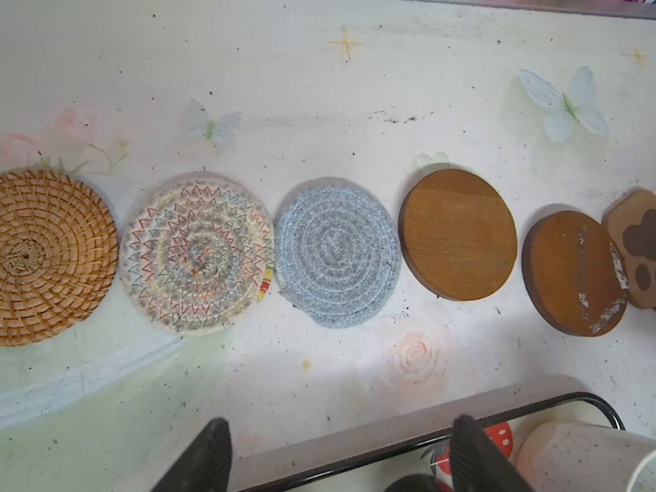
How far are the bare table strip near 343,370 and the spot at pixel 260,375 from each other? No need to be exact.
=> 6 cm
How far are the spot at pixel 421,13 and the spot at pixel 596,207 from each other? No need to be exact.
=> 26 cm
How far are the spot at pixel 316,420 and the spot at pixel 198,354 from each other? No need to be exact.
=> 9 cm
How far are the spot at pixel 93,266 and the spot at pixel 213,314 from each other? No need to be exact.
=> 8 cm
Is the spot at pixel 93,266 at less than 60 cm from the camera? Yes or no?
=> yes
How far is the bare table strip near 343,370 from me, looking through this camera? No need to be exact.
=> 27 cm
